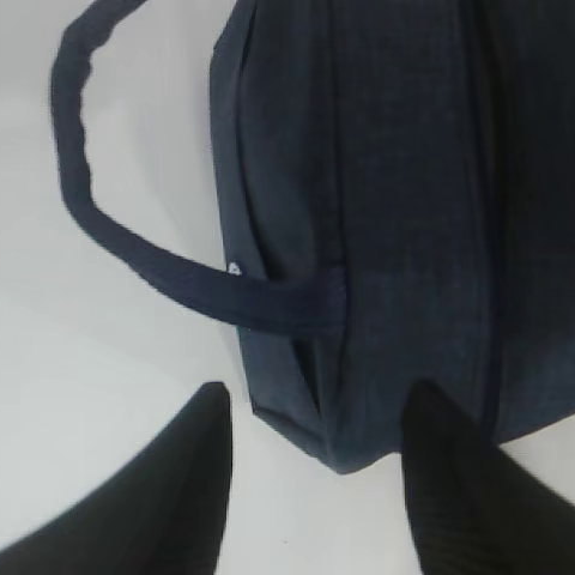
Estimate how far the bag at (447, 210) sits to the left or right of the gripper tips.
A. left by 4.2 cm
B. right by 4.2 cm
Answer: B. right by 4.2 cm
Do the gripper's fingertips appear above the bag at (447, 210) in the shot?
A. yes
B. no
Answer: B. no
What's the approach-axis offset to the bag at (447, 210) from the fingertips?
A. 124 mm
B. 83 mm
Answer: B. 83 mm
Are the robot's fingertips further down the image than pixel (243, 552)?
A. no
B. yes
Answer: A. no
